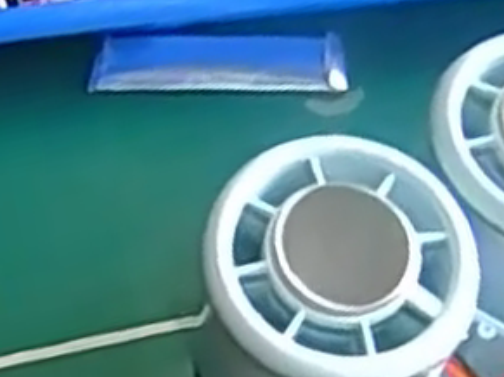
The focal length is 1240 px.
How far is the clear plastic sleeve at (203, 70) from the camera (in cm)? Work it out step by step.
Endpoints: (91, 66), (345, 65)
Physical size ≈ 7.5 cm
Apparent size = √((345 - 91)² + (66 - 65)²) = 254 px
Depth = focal length × physical size / apparent size = 1240 × 7.5 / 254 = 36.6 cm
